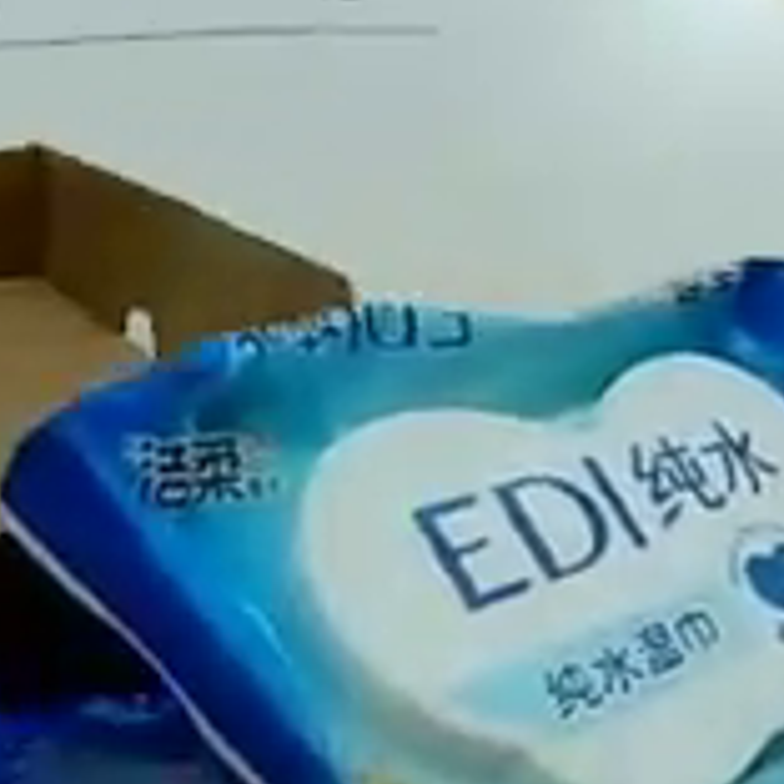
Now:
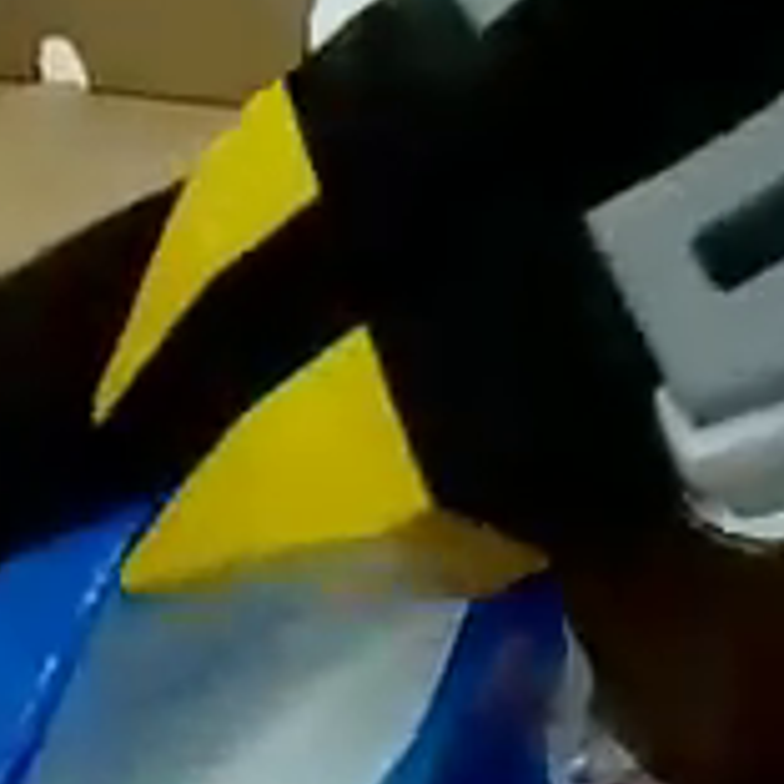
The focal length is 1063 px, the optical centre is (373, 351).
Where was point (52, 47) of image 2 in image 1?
[137, 317]
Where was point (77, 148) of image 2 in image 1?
hidden
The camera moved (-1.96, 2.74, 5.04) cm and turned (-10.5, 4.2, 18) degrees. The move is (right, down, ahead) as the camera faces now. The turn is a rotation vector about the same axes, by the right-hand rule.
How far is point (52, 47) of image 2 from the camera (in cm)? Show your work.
In image 1: (137, 317)
Lens distortion: too large to triangulate
Depth ≈ 19.9 cm
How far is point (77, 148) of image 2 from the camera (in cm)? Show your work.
In image 1: hidden, so can't triangulate
Depth ≈ 16.0 cm
